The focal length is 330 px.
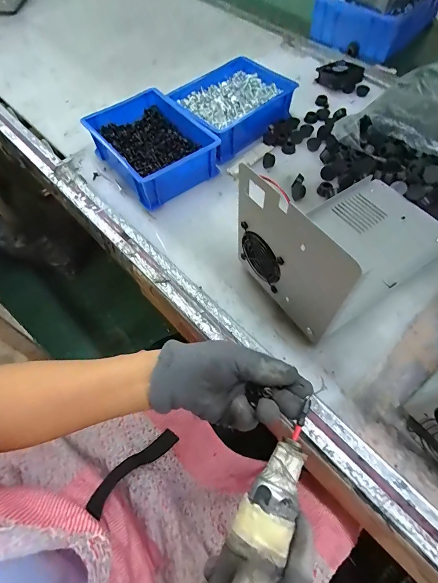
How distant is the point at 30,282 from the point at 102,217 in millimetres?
1050

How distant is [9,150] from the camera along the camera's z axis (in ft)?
5.48

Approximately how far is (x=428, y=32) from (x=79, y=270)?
4.431ft

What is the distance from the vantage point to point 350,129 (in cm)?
54.6

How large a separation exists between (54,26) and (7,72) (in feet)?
0.59

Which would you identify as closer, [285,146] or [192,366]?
[192,366]

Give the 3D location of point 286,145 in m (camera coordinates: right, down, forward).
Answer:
(0.118, -0.255, 0.575)

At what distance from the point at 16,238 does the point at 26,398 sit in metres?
1.23

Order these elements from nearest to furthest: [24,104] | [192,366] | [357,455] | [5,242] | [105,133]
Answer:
[192,366] → [357,455] → [105,133] → [24,104] → [5,242]

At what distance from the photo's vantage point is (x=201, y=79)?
61.2 cm

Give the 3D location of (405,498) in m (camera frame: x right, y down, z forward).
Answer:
(0.180, 0.201, 0.319)

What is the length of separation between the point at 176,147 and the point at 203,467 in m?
0.52

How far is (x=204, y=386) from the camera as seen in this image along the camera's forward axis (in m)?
0.30

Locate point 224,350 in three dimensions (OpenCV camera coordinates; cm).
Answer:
(0.6, 5.6, 31.1)

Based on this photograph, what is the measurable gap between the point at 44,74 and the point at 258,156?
1.758 feet

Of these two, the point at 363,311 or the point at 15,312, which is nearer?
the point at 363,311

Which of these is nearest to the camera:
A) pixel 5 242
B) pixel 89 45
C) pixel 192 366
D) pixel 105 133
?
pixel 192 366

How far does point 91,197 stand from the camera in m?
0.54

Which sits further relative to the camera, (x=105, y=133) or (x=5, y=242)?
(x=5, y=242)

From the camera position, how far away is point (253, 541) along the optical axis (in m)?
0.23

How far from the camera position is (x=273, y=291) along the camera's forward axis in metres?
0.41

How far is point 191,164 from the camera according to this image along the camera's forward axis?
0.51 m

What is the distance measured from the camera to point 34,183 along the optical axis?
1503mm
